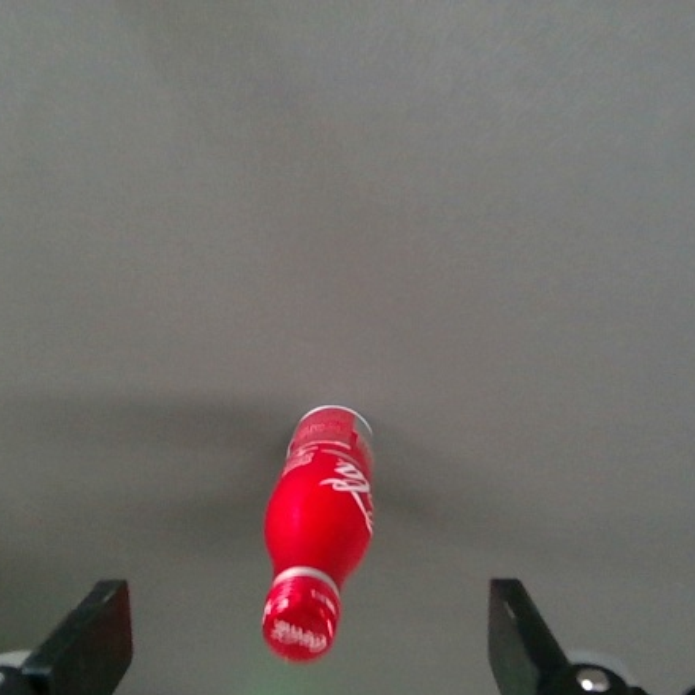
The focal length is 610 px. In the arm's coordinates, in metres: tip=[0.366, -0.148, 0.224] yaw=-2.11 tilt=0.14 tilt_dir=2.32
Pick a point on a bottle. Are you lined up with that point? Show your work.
Bottle: pixel (319, 523)
Spot straight below the gripper: (340, 371)
Gap right in the picture ≈ -0.003 m
Gap up in the picture ≈ -0.024 m
Picture right, in the arm's axes = (cos(yaw), sin(yaw)) = (cos(-2.11), sin(-2.11)) = (-0.513, -0.858)
Picture up, in the arm's axes = (-sin(yaw), cos(yaw)) = (0.858, -0.513)
Move = gap right × picture right + gap up × picture up = -0.003 × (-0.513, -0.858) + (-0.024) × (0.858, -0.513) = (-0.019, 0.015) m
Goal = tip + move = (0.366, -0.148) + (-0.019, 0.015) = (0.347, -0.133) m
Distance to move = √((-0.019)² + 0.015²) = 0.024 m
Lined up (within 0.02 m)? 0.024 ≥ 0.02, so no
